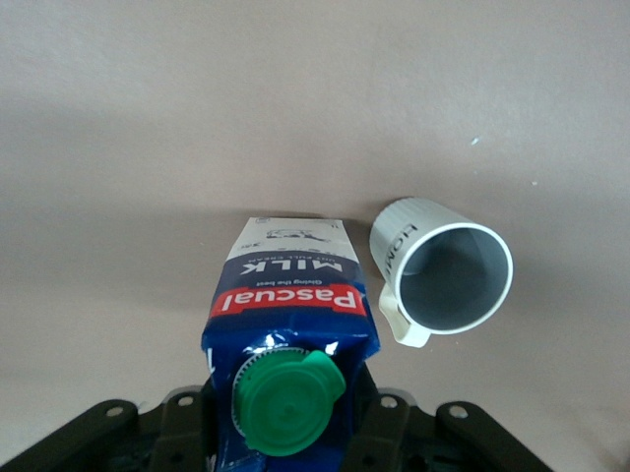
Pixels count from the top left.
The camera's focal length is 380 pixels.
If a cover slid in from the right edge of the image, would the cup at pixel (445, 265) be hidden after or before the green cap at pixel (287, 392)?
Before.

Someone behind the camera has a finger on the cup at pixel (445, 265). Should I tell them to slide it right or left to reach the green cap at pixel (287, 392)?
Left.

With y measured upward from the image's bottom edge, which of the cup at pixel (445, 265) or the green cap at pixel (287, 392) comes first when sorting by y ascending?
The green cap.

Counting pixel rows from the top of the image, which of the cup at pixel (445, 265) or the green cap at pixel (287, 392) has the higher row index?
The green cap.

